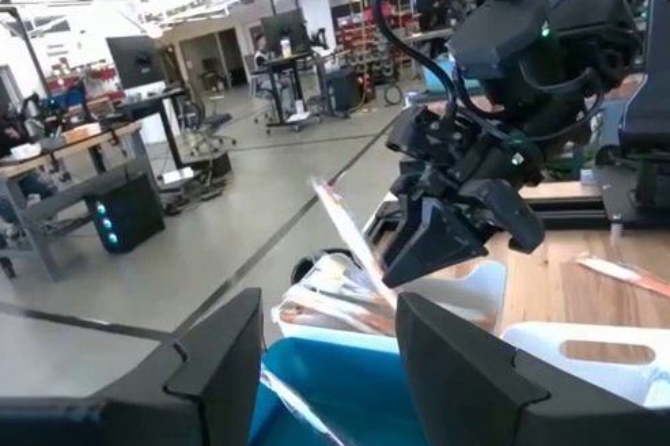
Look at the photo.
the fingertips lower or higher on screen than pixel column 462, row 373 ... Higher.
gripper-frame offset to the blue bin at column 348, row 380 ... Right by 39 mm, down by 193 mm, forward by 228 mm.
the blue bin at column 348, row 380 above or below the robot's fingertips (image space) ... Below.
